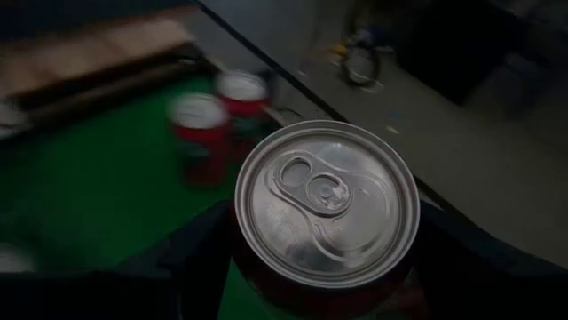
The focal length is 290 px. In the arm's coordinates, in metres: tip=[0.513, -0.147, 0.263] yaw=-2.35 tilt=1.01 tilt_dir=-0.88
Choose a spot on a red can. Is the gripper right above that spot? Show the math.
Red can: at (324, 200)
Spot straight below the gripper: (313, 210)
Gap right in the image: about -0.003 m
Gap up in the image: about -0.008 m, ignoring height (the point only appears above the landing spot because of the viewpoint)
Image right, in the arm's axes = (cos(yaw), sin(yaw)) = (cos(-2.35), sin(-2.35)) = (-0.703, -0.711)
Image up, in the arm's axes = (-sin(yaw), cos(yaw)) = (0.711, -0.703)
Move = gap right * image right + gap up * image up = -0.003 * (-0.703, -0.711) + (-0.008) * (0.711, -0.703) = (-0.004, 0.008) m
Target = tip + move = (0.513, -0.147) + (-0.004, 0.008) = (0.509, -0.139) m
Distance to move = sqrt((-0.004)^2 + 0.008^2) = 0.009 m
Lined up (within 0.02 m)? 0.009 < 0.02, so yes
